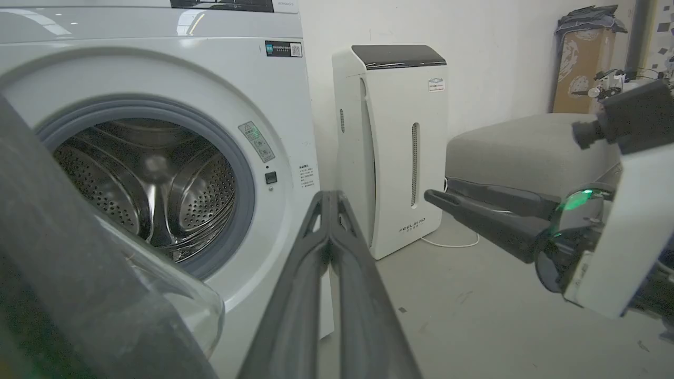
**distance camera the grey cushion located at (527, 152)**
Roughly 102.5 centimeters.

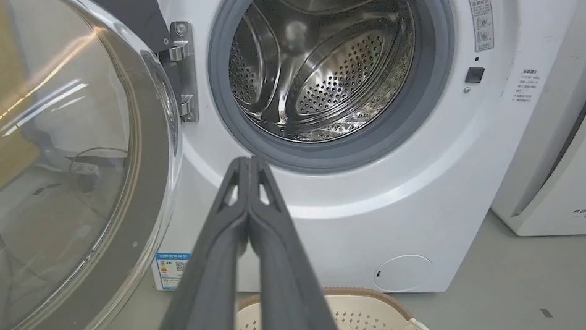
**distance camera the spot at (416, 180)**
Roughly 52.2 centimeters.

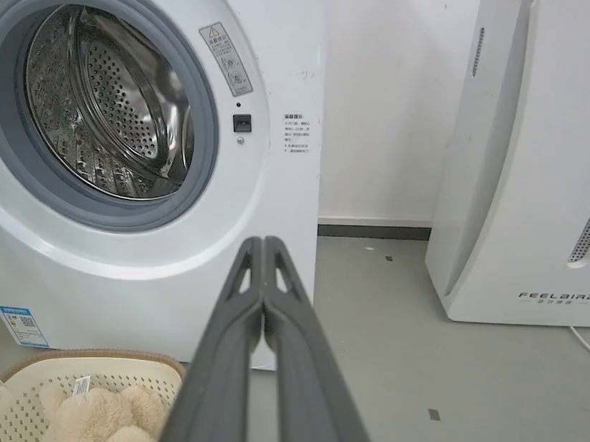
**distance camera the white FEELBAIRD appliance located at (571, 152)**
Roughly 56.3 centimeters.

